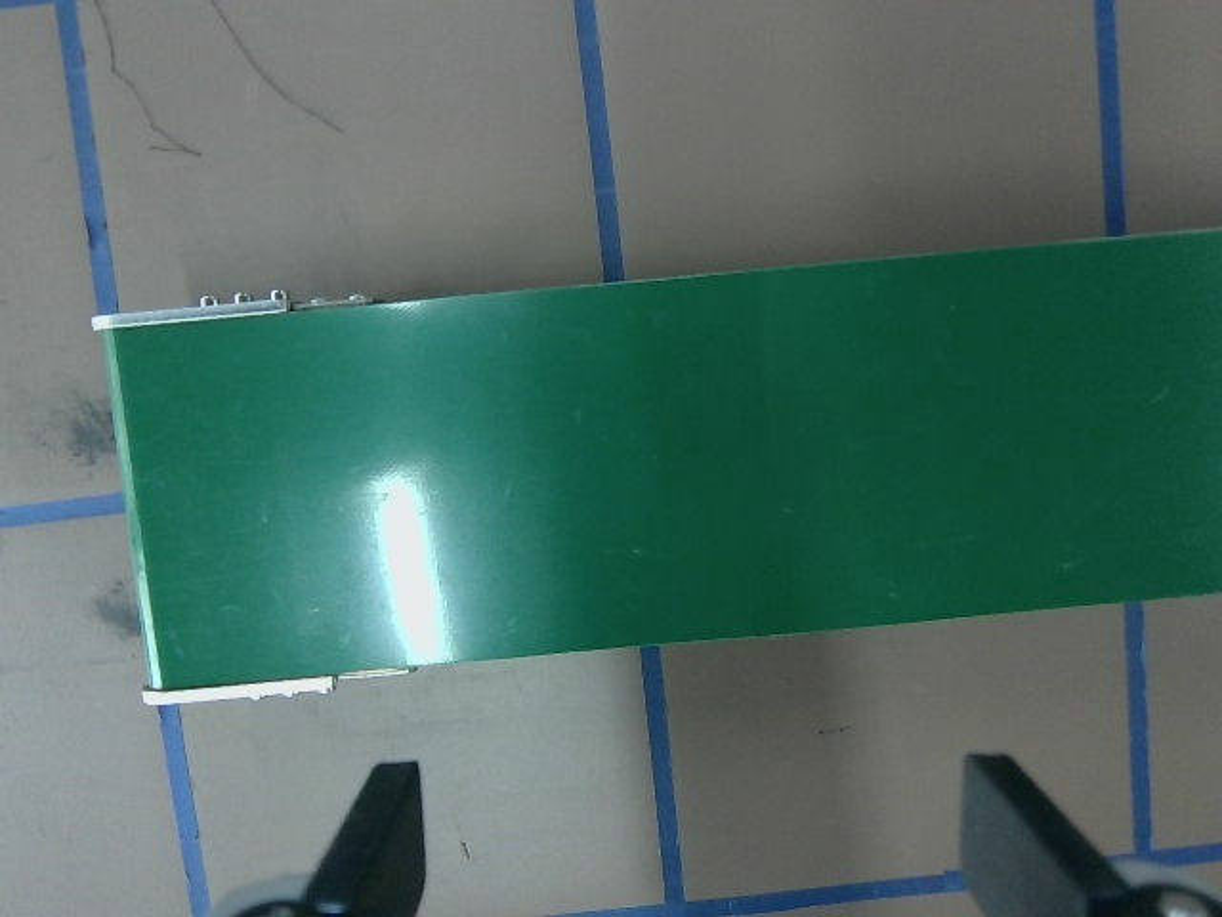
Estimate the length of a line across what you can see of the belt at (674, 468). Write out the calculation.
True size: about 15.0 cm
Endpoints: (659, 281), (688, 641)
Size in the image = sqrt((688 - 659)^2 + (641 - 281)^2) = 361 px
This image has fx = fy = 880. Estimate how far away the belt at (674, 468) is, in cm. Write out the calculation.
Distance from the camera = focal length * true size / size in the image = 880 * 15.0 / 361 = 36.6 cm
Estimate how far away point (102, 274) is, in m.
0.422
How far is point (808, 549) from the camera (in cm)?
36.9
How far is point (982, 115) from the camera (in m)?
0.421
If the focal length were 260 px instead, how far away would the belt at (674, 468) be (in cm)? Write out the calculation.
Distance from the camera = focal length * true size / size in the image = 260 * 15.0 / 361 = 10.8 cm
